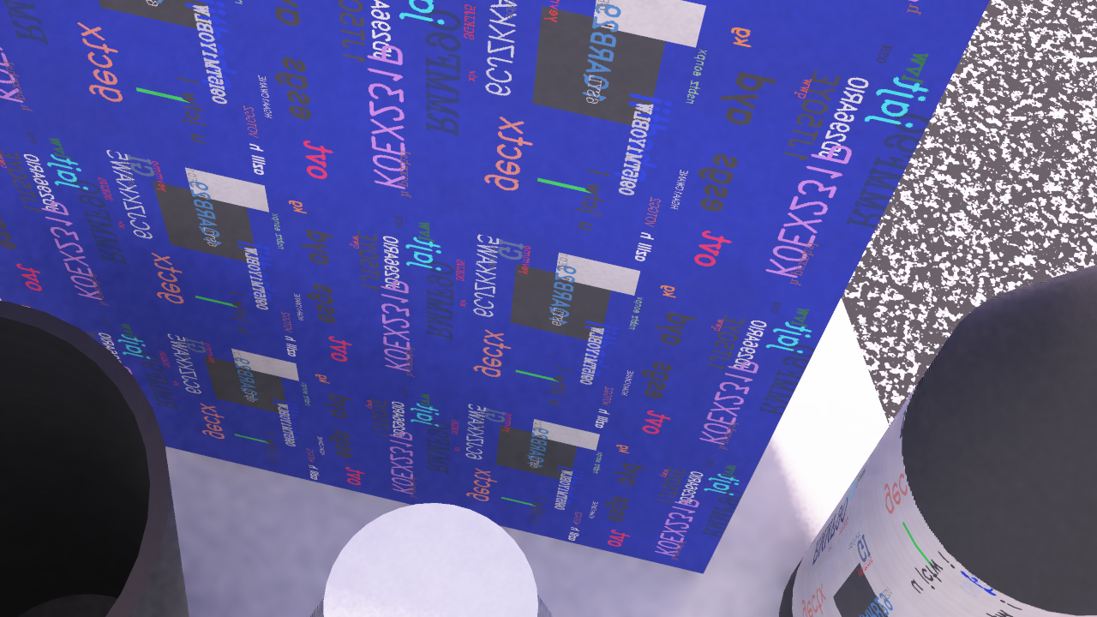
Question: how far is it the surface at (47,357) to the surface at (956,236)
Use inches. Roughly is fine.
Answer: 10 inches

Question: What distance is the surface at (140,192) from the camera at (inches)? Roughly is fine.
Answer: 10 inches

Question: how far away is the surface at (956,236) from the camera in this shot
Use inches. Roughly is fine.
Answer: 16 inches

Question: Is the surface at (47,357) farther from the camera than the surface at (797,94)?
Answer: yes

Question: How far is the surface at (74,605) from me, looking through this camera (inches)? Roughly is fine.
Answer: 13 inches

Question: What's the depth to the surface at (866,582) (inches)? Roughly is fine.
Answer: 11 inches

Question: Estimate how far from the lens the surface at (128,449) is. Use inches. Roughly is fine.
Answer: 10 inches

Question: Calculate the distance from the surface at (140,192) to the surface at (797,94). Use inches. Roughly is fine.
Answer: 5 inches

